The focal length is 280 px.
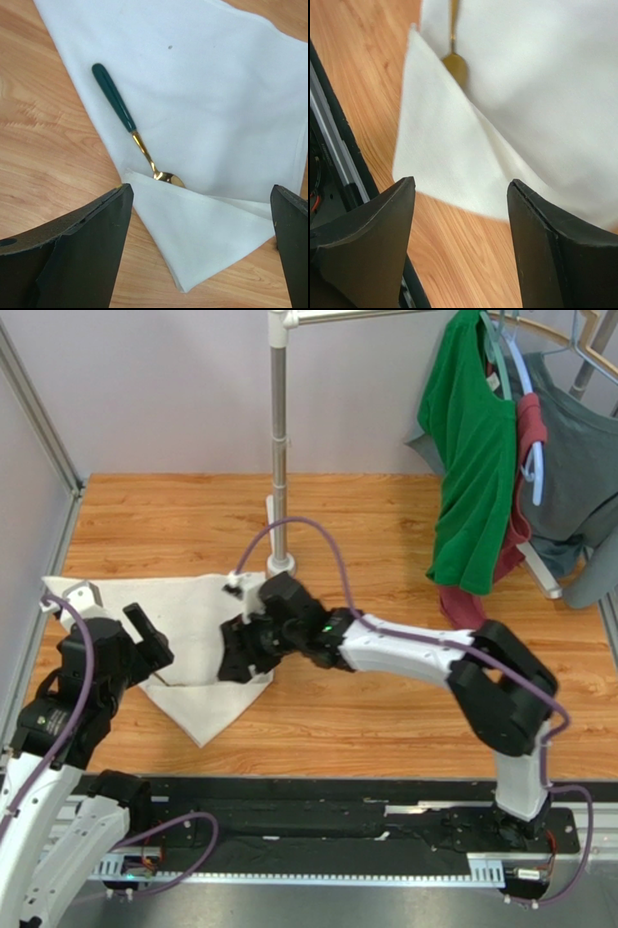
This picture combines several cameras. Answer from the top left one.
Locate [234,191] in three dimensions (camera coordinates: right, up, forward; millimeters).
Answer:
(102, -47, 338)

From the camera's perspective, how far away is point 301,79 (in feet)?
1.192

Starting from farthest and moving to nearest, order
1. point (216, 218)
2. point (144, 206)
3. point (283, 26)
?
point (283, 26)
point (216, 218)
point (144, 206)

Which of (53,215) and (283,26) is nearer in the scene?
(53,215)

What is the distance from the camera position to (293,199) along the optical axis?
4.31 inches

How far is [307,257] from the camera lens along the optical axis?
8.9 cm

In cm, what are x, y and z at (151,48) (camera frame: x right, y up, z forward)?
(-0.2, 12.6, 34.0)

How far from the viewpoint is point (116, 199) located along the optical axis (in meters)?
0.125

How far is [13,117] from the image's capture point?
315mm

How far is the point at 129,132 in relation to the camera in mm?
324

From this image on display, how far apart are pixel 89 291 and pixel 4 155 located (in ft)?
0.826

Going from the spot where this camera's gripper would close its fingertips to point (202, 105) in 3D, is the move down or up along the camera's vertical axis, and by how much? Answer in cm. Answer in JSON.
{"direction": "up", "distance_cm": 8.0}

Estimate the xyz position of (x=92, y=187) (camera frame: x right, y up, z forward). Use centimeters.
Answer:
(-6.5, -3.6, 31.9)

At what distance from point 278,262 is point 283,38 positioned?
0.308 metres

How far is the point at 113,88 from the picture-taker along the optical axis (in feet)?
1.056

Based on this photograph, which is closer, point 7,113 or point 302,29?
point 7,113

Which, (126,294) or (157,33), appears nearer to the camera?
(126,294)

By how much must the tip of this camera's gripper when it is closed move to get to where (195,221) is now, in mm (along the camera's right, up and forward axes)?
(24, -59, 172)

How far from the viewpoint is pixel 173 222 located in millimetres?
306

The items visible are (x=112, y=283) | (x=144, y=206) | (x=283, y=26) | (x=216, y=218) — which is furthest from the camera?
(x=283, y=26)

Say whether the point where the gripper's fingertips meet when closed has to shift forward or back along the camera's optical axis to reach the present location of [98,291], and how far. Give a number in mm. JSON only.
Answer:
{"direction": "back", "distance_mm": 40}

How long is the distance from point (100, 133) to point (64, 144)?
1.53 inches

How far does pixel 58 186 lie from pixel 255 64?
0.285 meters

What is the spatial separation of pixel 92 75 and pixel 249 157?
21.3cm

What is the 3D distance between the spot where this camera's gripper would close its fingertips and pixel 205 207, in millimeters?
186

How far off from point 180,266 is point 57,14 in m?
0.308

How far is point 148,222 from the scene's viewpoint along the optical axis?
302 mm
